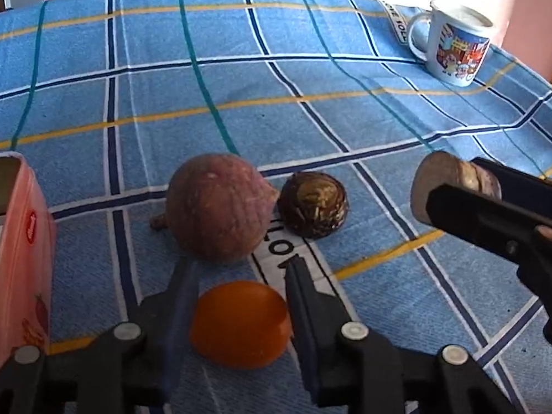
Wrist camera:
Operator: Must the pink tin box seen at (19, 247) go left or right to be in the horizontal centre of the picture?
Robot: right
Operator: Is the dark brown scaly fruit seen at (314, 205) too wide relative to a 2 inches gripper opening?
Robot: No
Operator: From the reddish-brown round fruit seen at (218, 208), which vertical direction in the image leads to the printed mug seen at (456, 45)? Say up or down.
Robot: up
